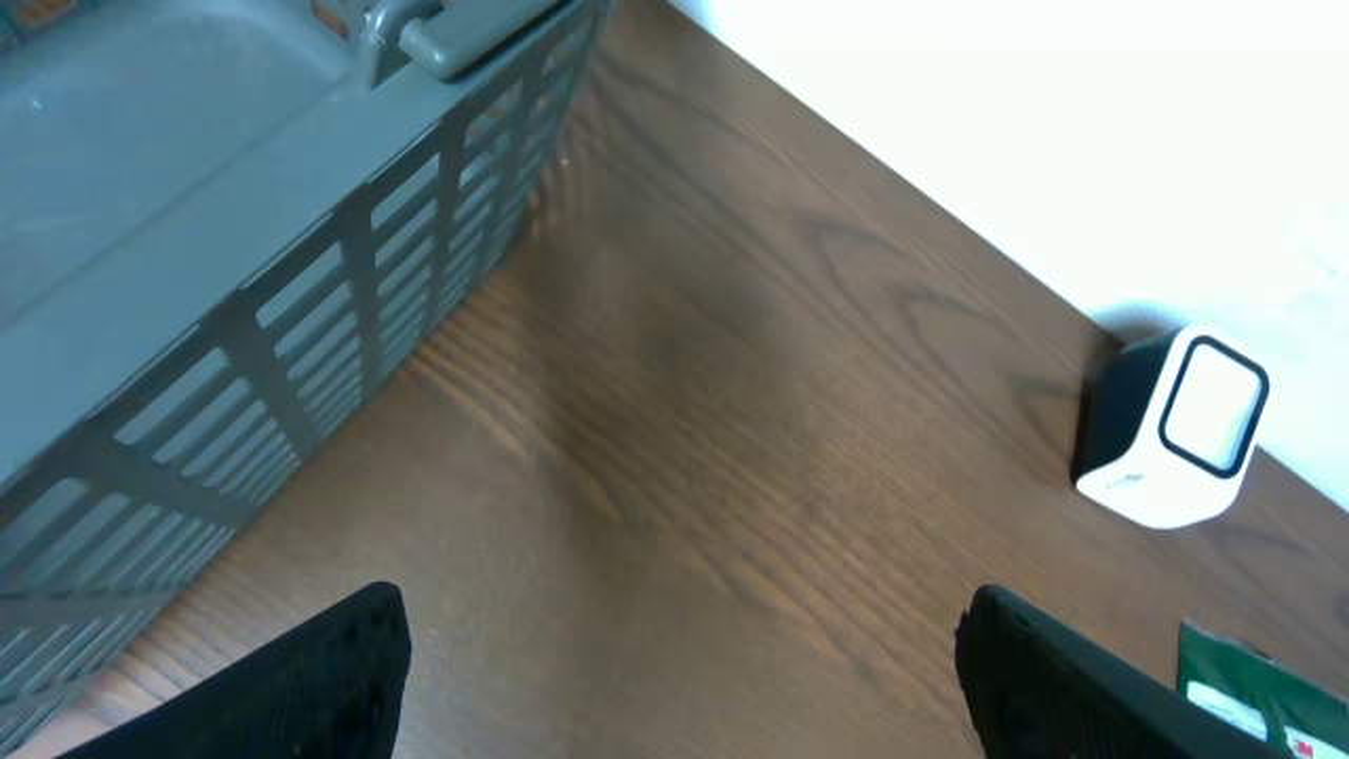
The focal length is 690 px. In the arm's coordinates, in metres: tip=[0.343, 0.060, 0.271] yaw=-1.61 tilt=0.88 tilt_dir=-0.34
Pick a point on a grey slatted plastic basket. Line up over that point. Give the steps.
Grey slatted plastic basket: at (283, 245)
Spot straight below the gripper: (487, 635)
Gap right in the picture ≈ -0.063 m
Gap up in the picture ≈ 0.058 m
Picture right, in the arm's axes = (cos(yaw), sin(yaw)) = (cos(-1.61), sin(-1.61)) = (-0.039, -0.999)
Picture up, in the arm's axes = (-sin(yaw), cos(yaw)) = (0.999, -0.039)
Move = gap right × picture right + gap up × picture up = -0.063 × (-0.039, -0.999) + 0.058 × (0.999, -0.039) = (0.060, 0.061) m
Target = tip + move = (0.343, 0.060) + (0.060, 0.061) = (0.403, 0.121) m
Length of the move = √(0.060² + 0.061²) = 0.086 m
Lined up already (within 0.02 m)? 0.086 ≥ 0.02, so no
